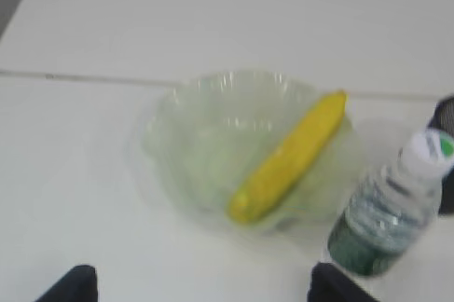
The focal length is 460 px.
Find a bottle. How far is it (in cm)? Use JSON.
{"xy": [393, 205], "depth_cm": 33.4}
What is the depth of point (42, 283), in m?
0.422
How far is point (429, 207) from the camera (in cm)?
33.6
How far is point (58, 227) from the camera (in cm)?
45.8
